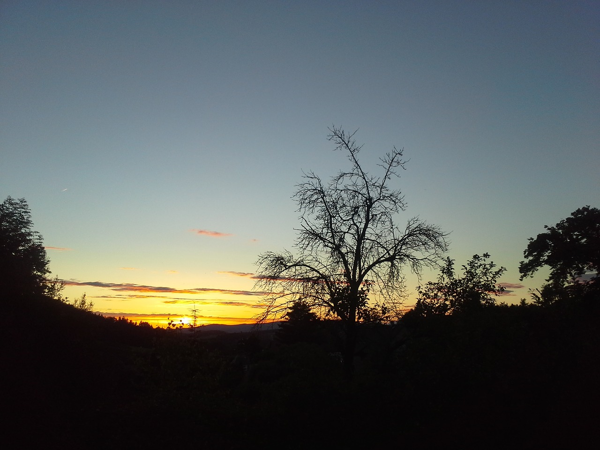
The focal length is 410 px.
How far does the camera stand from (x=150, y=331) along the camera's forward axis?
1457 inches

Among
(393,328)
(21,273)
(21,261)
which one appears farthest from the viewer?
(21,261)

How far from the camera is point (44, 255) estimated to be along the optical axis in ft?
176

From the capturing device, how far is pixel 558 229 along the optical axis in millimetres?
30531

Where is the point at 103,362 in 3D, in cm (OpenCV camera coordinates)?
(-940, 658, 1945)

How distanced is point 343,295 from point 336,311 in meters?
0.79

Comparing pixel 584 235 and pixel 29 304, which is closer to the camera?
pixel 29 304

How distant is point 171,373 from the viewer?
1756 cm

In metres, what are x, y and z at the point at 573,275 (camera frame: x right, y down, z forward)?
(19.87, 3.69, 29.56)

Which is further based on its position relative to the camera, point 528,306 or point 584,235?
point 584,235

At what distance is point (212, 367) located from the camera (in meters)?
18.5

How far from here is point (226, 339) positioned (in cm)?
7638

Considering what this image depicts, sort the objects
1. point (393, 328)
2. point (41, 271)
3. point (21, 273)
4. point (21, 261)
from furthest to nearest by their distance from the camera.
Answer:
point (41, 271) > point (21, 261) > point (21, 273) > point (393, 328)

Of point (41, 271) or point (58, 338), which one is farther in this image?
point (41, 271)

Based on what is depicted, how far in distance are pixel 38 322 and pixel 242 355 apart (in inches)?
1035

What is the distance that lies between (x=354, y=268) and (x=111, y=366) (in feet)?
42.9

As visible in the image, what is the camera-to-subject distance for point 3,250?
20578 mm

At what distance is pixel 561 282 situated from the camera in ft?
98.0

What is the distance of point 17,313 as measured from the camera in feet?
56.6

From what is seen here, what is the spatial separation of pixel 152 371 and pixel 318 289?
27.4ft

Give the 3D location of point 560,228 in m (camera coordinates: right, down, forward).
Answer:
(19.46, 0.26, 30.42)

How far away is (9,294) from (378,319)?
52.8 ft

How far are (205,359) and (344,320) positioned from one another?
6752mm
